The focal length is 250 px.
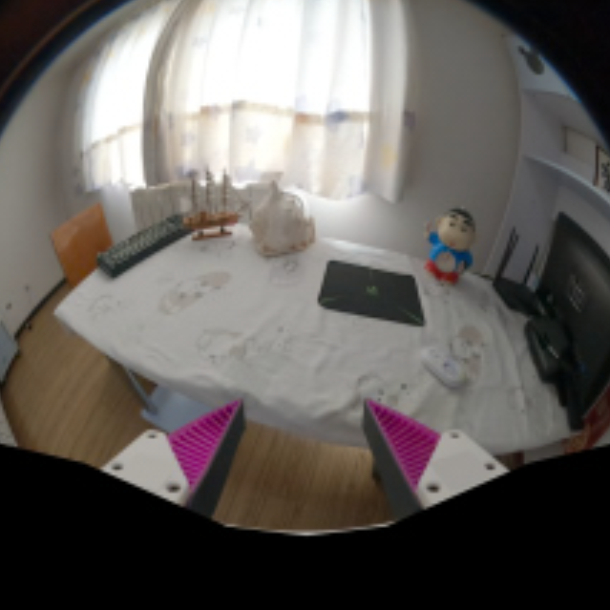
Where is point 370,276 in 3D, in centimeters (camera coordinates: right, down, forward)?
(17.6, -7.7, 65.2)

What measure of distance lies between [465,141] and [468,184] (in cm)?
18.6

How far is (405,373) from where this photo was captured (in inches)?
16.49

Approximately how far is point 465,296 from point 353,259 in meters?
0.36

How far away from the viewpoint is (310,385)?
1.282 ft

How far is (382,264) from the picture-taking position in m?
0.71

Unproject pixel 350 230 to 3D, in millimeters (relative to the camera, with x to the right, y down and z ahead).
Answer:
(197, -322, 1038)

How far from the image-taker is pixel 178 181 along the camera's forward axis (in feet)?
3.06

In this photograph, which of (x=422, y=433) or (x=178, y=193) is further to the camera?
(x=178, y=193)

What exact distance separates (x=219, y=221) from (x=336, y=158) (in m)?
0.43

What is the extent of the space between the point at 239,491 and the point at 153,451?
1064mm

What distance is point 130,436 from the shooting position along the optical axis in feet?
2.88

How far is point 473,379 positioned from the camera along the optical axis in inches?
16.02

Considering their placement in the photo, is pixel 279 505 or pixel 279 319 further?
pixel 279 505

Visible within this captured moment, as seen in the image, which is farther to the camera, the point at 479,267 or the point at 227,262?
the point at 479,267

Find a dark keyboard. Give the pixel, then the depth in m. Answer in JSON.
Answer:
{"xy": [144, 247], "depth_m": 0.615}

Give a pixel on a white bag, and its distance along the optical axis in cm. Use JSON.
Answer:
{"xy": [282, 219], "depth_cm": 64.1}

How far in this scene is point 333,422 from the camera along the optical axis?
35.3 centimetres

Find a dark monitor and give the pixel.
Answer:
(582, 305)

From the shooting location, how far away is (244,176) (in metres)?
0.90
